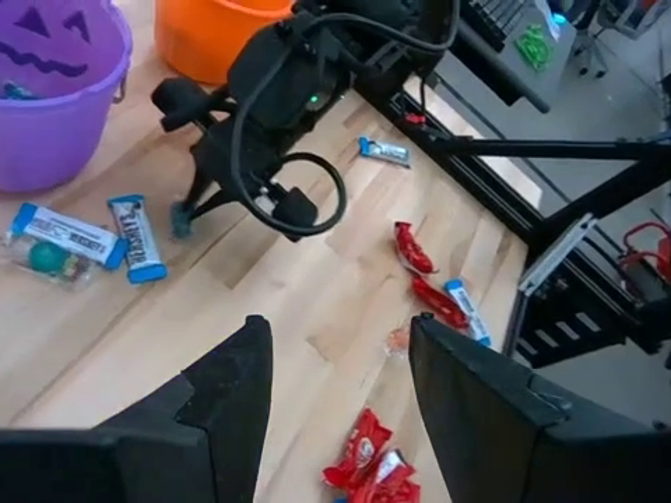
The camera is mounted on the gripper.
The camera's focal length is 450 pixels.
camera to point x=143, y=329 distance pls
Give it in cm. Maybe 38.4 cm.
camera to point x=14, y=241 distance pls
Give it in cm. Maybe 35.9 cm.
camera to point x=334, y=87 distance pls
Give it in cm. Maybe 37.6 cm.
